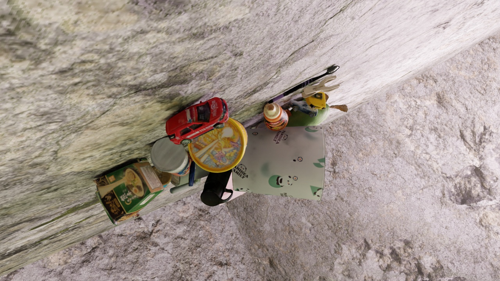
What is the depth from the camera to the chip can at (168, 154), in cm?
83.1
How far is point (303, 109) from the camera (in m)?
0.999
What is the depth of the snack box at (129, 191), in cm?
81.6
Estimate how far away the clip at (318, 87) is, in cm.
95.6
